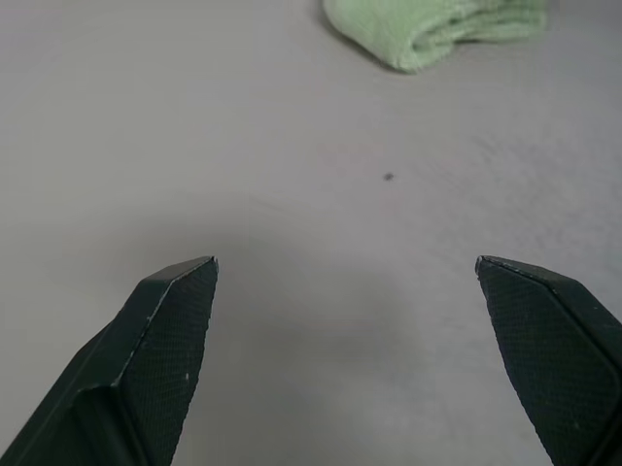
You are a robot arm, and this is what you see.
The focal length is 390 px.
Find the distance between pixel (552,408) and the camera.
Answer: 71 mm
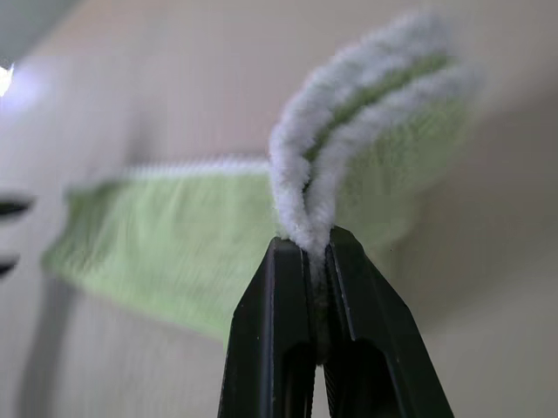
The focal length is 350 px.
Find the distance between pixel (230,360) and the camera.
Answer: 58 mm
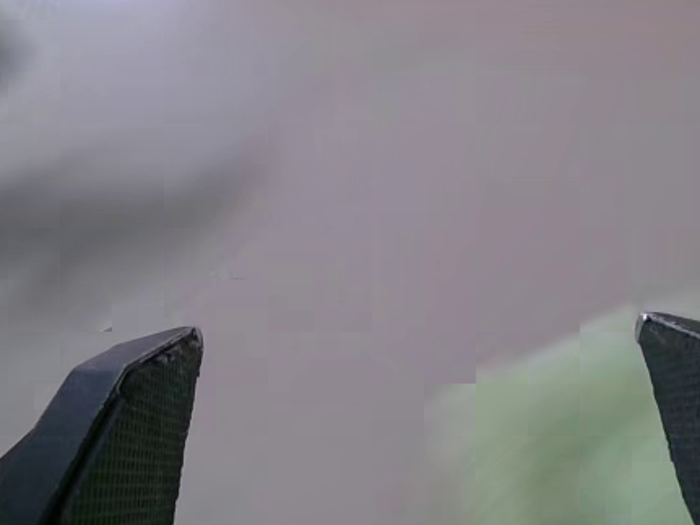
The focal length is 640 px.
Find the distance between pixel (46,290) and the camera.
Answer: 311 mm
